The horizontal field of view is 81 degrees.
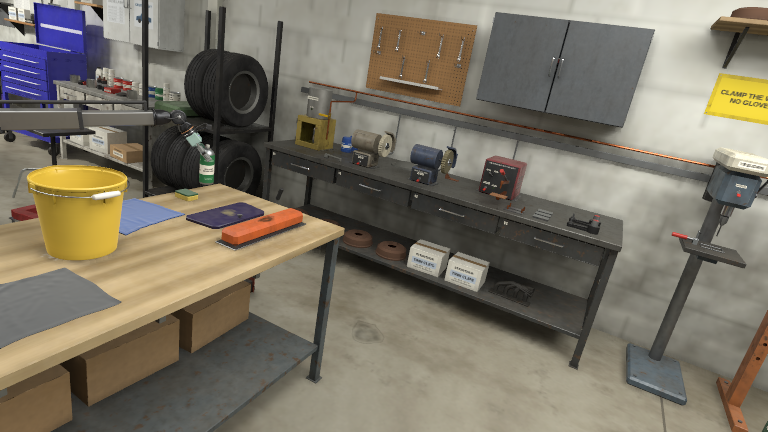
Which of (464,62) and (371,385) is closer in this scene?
(371,385)

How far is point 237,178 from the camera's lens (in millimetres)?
4500

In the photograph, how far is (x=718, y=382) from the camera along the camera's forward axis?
307.6 cm

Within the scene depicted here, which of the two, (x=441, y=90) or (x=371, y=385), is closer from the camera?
(x=371, y=385)

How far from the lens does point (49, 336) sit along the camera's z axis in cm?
114.6

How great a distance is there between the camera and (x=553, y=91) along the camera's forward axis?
120.53 inches

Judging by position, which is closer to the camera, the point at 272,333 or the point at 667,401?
the point at 272,333

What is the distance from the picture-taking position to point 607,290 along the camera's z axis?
11.373 ft

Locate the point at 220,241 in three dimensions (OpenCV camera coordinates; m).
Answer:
(-0.661, 0.103, 1.828)

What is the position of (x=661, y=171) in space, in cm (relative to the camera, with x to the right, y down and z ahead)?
(191.2, -30.7, 311.3)

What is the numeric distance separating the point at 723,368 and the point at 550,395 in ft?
4.97

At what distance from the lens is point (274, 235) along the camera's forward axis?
1.98 metres

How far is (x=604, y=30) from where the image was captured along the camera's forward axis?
112.25 inches

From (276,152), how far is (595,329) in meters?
2.95

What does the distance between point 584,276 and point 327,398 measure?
224.4 centimetres

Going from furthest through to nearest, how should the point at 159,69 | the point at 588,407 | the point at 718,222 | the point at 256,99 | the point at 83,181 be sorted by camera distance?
the point at 159,69, the point at 256,99, the point at 718,222, the point at 588,407, the point at 83,181

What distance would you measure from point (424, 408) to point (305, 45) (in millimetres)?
3359

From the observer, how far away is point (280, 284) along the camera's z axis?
3411mm

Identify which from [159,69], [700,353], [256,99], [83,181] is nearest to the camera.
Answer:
[83,181]

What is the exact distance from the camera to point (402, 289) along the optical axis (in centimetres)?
366.2

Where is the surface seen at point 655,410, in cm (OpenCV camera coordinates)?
(163.6, 117.2, 272.3)

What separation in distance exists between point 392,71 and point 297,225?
7.309 feet

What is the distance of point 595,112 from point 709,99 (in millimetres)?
724
